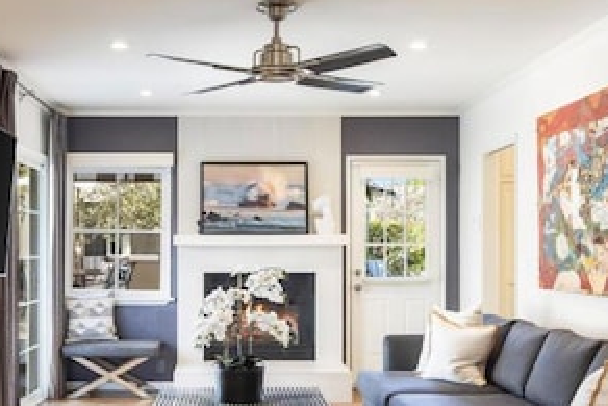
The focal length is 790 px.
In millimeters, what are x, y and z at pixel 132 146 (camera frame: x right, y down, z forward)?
(-1518, -491, 6873)

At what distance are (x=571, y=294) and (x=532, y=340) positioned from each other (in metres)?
0.46

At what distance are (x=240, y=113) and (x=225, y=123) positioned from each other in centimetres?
16

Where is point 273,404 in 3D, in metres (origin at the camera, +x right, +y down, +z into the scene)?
(-0.17, 1.12, 4.31)

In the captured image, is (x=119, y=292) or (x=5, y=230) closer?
(x=5, y=230)

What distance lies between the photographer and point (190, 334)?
6632 mm

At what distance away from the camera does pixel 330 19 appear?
426cm

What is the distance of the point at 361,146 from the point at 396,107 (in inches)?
18.3

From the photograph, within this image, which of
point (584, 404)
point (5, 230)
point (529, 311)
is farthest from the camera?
point (529, 311)

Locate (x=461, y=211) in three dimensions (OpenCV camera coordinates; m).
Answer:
(1.37, 0.08, 7.08)

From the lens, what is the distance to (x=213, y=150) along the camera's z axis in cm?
691

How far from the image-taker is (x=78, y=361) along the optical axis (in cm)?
645

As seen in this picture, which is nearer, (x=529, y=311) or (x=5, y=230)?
(x=5, y=230)

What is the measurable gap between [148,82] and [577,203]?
9.90ft

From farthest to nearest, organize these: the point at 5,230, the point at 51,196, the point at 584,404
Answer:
the point at 51,196, the point at 5,230, the point at 584,404

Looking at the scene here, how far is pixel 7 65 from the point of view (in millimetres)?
5149

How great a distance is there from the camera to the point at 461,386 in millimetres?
4605

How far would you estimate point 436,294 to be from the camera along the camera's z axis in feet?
23.4

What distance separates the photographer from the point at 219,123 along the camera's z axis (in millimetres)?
6943

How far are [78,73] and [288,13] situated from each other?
6.71 ft

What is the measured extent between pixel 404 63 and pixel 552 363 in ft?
7.26

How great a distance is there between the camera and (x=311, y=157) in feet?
23.0

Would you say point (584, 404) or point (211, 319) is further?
point (211, 319)
